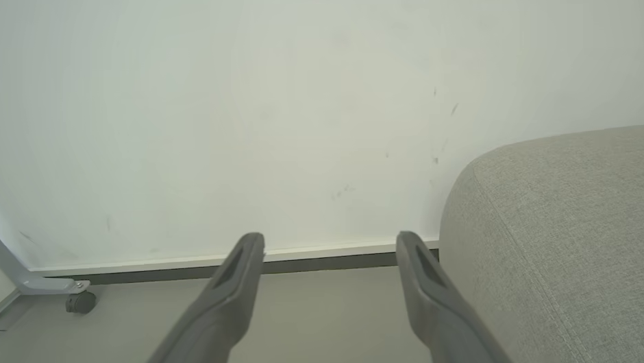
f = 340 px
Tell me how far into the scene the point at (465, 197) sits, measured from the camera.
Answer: 42.6 cm
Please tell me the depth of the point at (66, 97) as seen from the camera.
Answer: 66.4 cm
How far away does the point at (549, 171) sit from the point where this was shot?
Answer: 35.6 cm
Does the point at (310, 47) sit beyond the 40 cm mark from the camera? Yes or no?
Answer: Yes
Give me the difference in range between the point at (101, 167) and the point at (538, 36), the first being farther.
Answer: 21.3 cm
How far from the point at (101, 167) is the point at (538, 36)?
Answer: 83.4 cm
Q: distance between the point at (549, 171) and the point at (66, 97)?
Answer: 80.4 cm
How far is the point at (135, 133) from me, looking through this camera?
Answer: 67.6 cm
